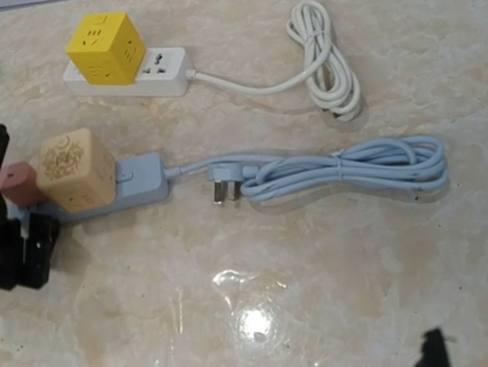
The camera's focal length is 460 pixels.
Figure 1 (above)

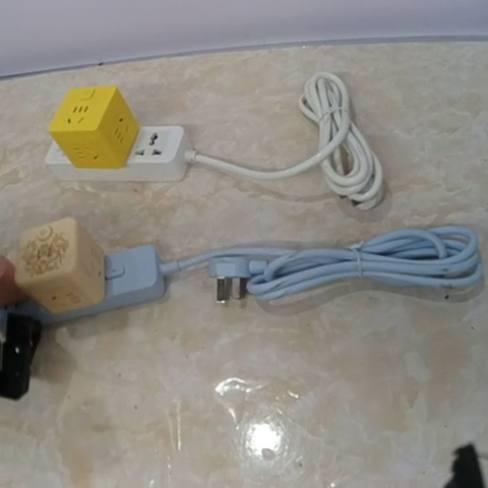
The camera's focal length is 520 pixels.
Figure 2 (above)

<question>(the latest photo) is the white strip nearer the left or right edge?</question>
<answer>left</answer>
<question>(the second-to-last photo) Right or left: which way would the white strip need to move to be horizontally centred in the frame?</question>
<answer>right</answer>
